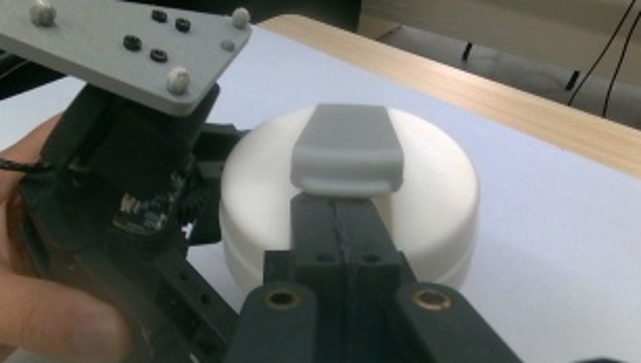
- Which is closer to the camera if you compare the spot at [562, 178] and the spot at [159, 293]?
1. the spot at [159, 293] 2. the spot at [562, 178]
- 1
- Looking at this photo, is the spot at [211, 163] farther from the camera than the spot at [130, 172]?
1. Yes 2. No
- 1
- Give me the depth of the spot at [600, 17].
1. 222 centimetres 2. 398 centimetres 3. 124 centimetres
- 3
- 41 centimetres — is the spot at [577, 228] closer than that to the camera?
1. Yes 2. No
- 1
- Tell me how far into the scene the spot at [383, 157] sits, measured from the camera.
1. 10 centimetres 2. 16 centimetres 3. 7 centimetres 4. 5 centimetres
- 1
